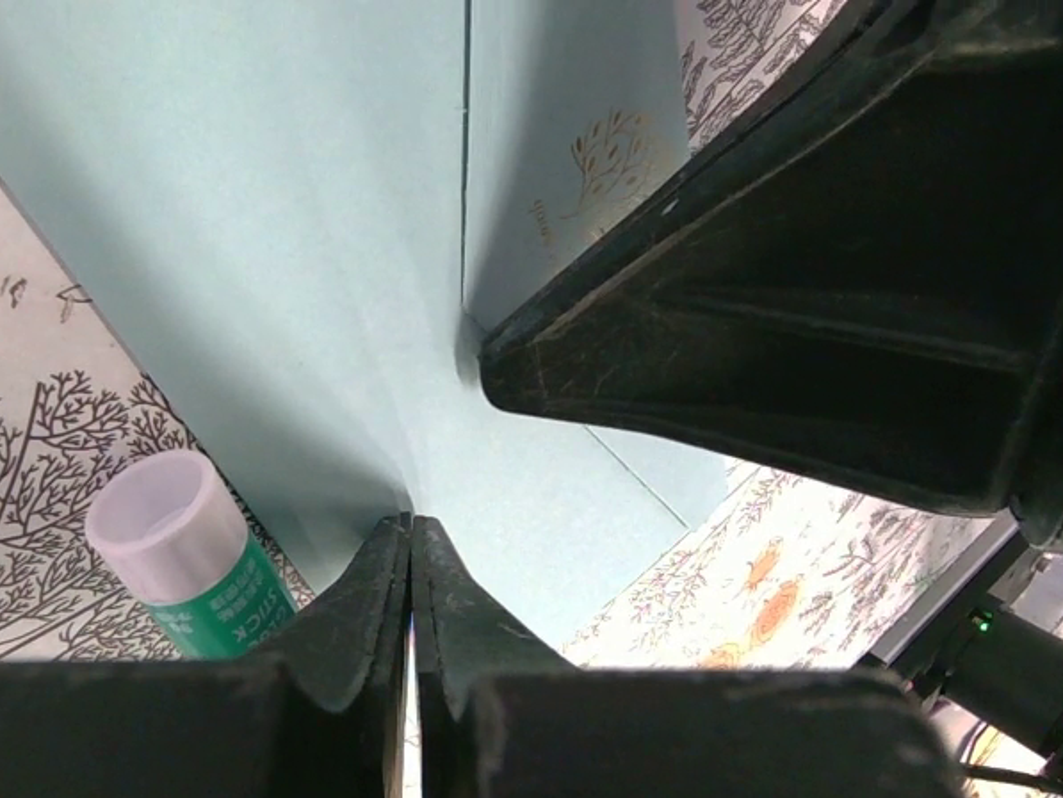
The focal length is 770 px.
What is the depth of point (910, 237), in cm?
10.2
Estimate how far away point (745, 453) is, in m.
0.12
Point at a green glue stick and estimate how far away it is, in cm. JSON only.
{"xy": [189, 574], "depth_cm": 10.6}
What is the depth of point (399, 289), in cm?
12.9
